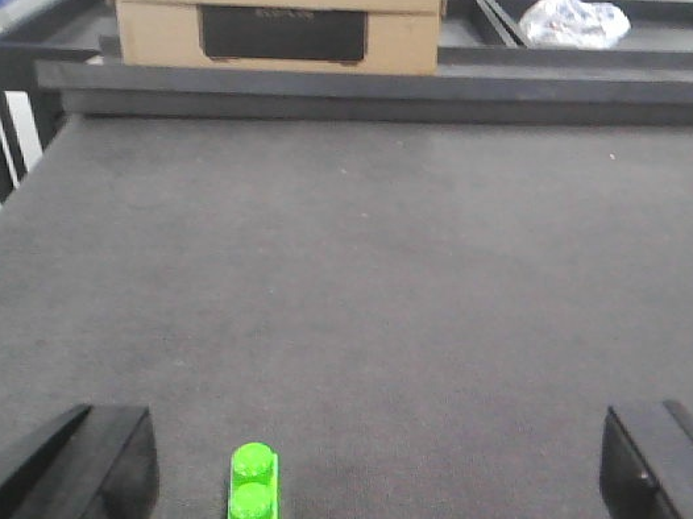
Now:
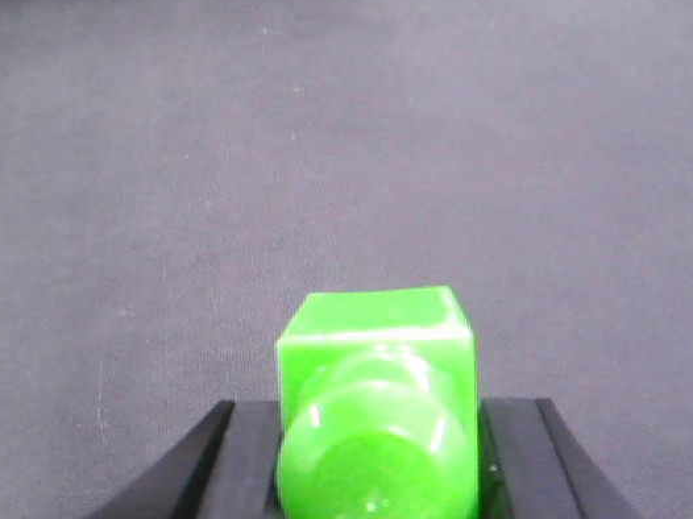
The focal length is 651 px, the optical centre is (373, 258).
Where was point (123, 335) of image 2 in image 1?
[176, 379]
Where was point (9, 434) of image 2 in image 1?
hidden
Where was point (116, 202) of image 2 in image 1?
[193, 277]
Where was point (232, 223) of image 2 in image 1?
[290, 306]
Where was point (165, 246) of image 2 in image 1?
[228, 316]
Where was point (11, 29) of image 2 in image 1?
[133, 146]
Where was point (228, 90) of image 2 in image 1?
[304, 208]
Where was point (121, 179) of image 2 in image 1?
[201, 261]
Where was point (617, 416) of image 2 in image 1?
hidden
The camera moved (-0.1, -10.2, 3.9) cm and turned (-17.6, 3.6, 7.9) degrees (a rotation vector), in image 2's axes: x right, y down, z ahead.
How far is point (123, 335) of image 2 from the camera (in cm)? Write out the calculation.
Match in image 1: (176, 379)
Lens distortion: small
Without the rotation = (176, 379) rotated by (17.6, -3.6, -7.9) degrees = (139, 207)
Shift in y = 207 - 335 = -128 px
Pixels from centre = 207 - 258 = -51 px
Depth = (focal length · move down - pixels from centre · move ahead) / shift = (651 · (-10.2) - (-51) · 3.9) / (-128) = (-6640.2 - (-198.9)) / (-128) = -6441.3 / (-128) = 50.3 cm
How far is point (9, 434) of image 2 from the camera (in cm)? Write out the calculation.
Match in image 1: hidden, so can't triangulate
Estimated depth ≈ 45.7 cm
